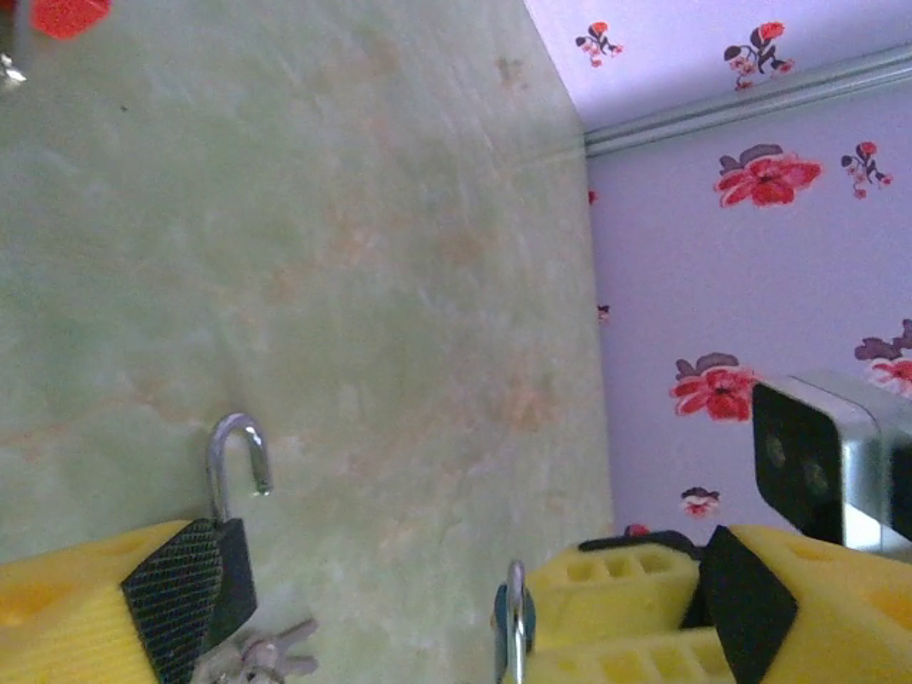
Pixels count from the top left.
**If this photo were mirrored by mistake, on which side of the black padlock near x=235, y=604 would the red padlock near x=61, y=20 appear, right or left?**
Right.

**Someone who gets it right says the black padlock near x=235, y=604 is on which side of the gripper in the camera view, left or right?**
Left.

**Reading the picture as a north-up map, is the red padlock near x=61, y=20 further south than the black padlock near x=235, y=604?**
No.

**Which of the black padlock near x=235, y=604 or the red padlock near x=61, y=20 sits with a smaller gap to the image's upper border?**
The red padlock.

